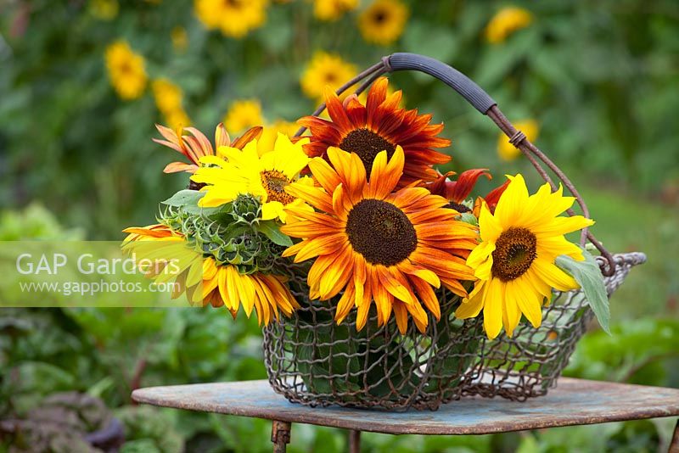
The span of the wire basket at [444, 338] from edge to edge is 0.34 m.
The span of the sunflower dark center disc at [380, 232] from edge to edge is 0.07 m.
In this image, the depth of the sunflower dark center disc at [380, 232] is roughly 1.21 m.
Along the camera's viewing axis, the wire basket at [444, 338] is 1.30 m out.
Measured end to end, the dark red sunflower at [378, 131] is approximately 0.15 m.
